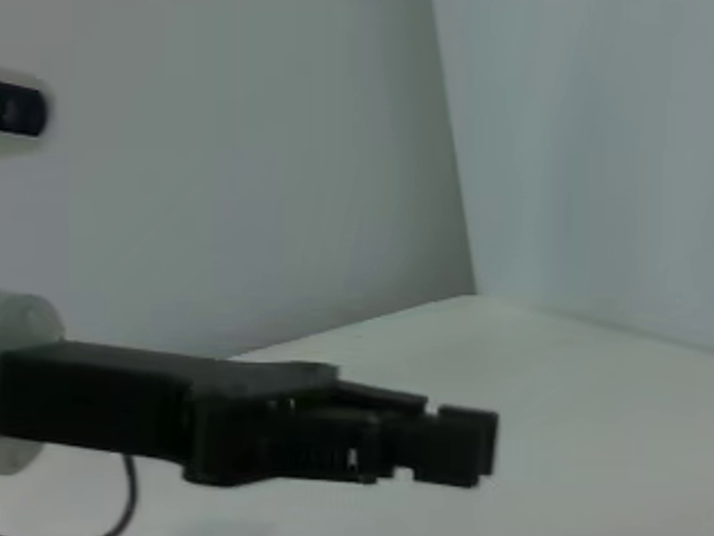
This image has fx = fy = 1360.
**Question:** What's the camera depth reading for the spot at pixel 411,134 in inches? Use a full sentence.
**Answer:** From the viewpoint of this photo, the spot at pixel 411,134 is 35.8 inches away.

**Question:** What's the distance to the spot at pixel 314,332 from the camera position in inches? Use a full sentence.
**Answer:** The spot at pixel 314,332 lies at roughly 35.4 inches from the camera.

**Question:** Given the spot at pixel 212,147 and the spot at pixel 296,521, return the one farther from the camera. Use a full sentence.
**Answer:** When the spot at pixel 212,147 and the spot at pixel 296,521 are compared by camera distance, the farther is the spot at pixel 212,147.

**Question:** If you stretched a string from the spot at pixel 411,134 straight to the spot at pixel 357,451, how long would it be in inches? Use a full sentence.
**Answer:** The spot at pixel 411,134 and the spot at pixel 357,451 are 21.3 inches apart.

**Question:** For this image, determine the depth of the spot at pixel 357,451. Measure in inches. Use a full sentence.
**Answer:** The range from the camera to the spot at pixel 357,451 is 15.3 inches.

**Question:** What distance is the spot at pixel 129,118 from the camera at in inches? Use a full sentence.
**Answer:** In camera coordinates, the spot at pixel 129,118 has a depth of 31.9 inches.

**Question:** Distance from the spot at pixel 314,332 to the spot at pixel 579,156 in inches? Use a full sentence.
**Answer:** The real-world distance between the spot at pixel 579,156 and the spot at pixel 314,332 is approximately 8.9 inches.

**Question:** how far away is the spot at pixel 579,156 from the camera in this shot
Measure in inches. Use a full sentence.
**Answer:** In camera coordinates, the spot at pixel 579,156 has a depth of 30.5 inches.

